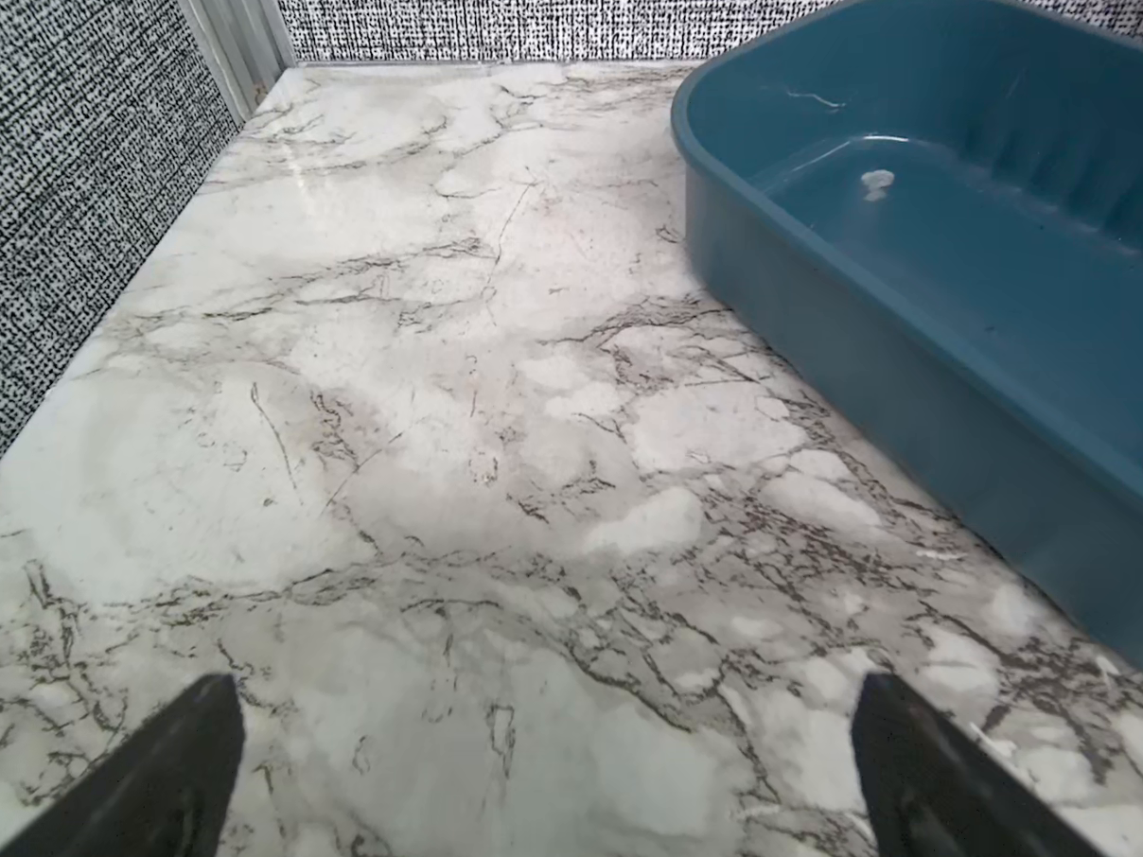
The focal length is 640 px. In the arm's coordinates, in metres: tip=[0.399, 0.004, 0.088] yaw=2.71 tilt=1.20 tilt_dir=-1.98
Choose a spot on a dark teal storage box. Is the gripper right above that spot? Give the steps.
Dark teal storage box: at (1079, 255)
Where the gripper would land: (557, 799)
Offset right in the image ≈ 0.213 m
Offset up in the image ≈ 0.166 m
Image right, in the arm's axes = (cos(yaw), sin(yaw)) = (cos(2.71), sin(2.71)) = (-0.908, 0.418)
Image up, in the arm's axes = (-sin(yaw), cos(yaw)) = (-0.418, -0.908)
Move = offset right * image right + offset up * image up = 0.213 * (-0.908, 0.418) + 0.166 * (-0.418, -0.908) = (-0.263, -0.062) m
Target = tip + move = (0.399, 0.004) + (-0.263, -0.062) = (0.136, -0.058) m
Length of the move = sqrt((-0.263)^2 + (-0.062)^2) = 0.270 m
Lined up (within 0.02 m)? 0.270 >= 0.02, so no
